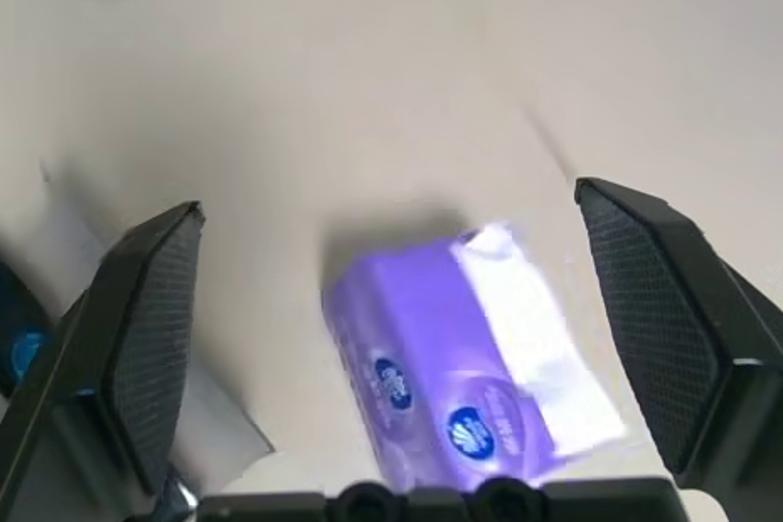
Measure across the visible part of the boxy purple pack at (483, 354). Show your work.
Real size ≈ 10.7 cm
Edges: (358, 401), (565, 325)
Size in pixels = √((565 - 358)² + (401 - 325)²) = 221 px
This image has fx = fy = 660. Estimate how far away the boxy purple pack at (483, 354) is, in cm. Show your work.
Depth = focal length × real size / size in pixels = 660 × 10.7 / 221 = 32.0 cm
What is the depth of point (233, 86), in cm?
39.9
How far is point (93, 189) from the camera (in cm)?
33.6
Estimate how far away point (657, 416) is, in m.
0.096
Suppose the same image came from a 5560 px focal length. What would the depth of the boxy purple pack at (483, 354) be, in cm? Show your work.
Depth = focal length × real size / size in pixels = 5560 × 10.7 / 221 = 269.2 cm
